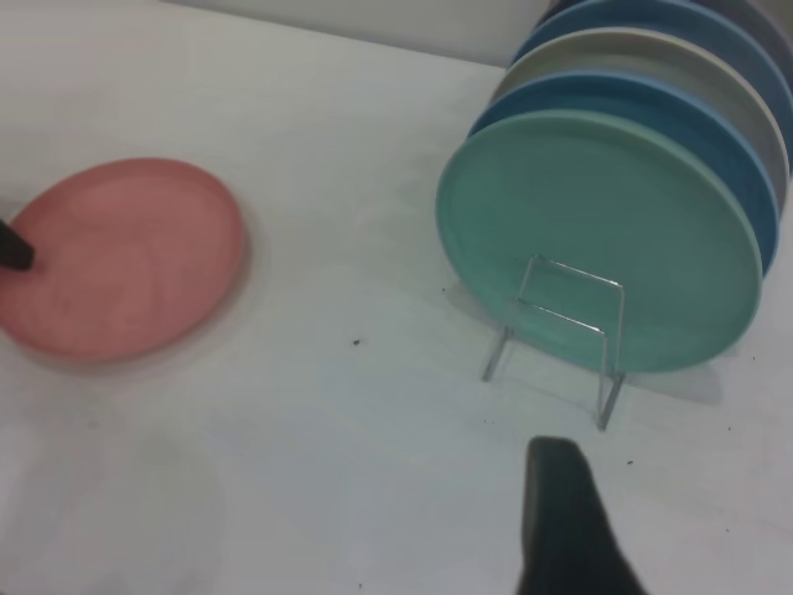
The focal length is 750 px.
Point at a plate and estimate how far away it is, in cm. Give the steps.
Location: (590, 191)
Edges: (446, 167), (754, 314)
Size in the image = √((754 - 446)² + (314 - 167)²) = 341 px
Real size ≈ 19.4 cm
Depth = focal length × real size / size in the image = 750 × 19.4 / 341 = 42.7 cm
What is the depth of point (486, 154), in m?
0.442
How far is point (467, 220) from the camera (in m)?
0.500
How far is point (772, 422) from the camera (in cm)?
49.4
